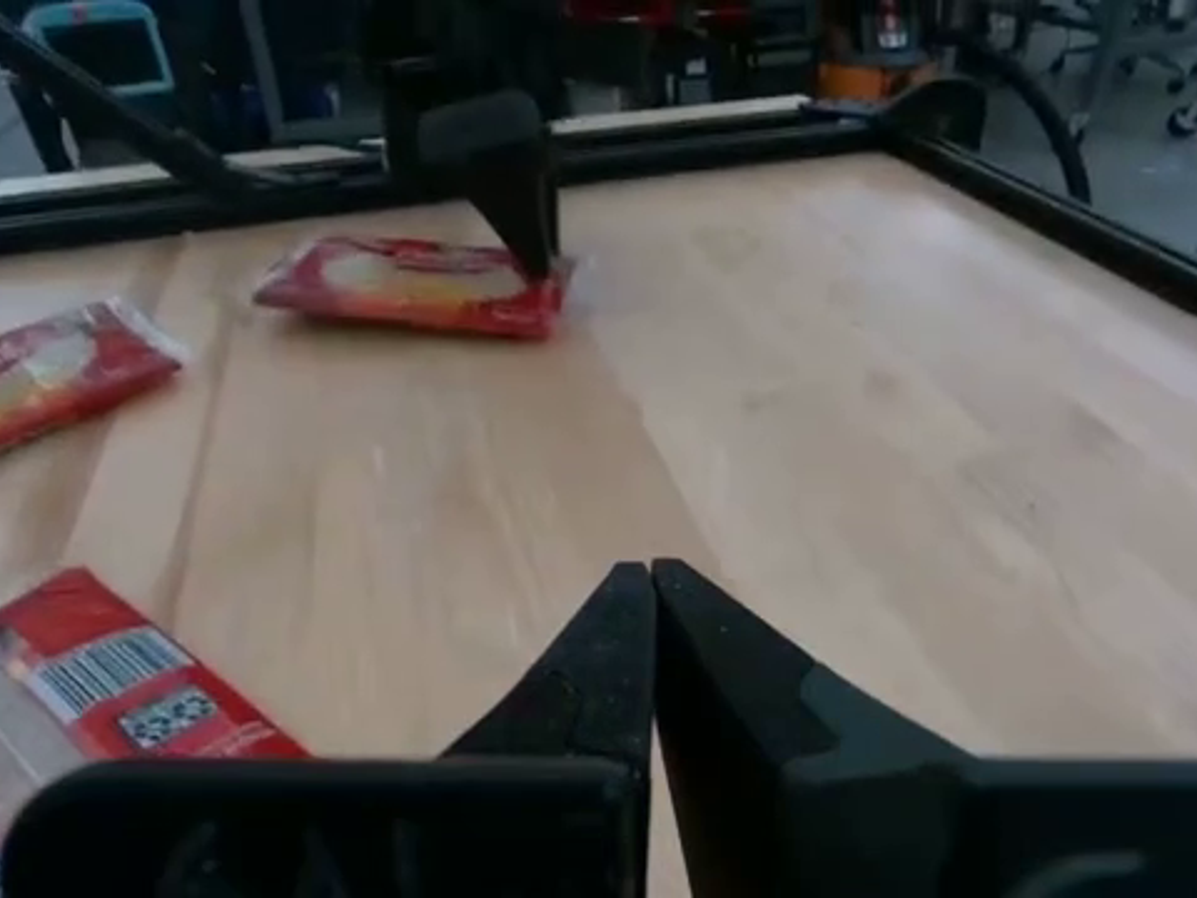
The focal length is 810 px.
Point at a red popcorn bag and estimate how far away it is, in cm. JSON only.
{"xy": [430, 285], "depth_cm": 44.2}
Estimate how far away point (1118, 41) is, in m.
3.13
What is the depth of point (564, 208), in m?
0.57
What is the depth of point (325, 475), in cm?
33.3
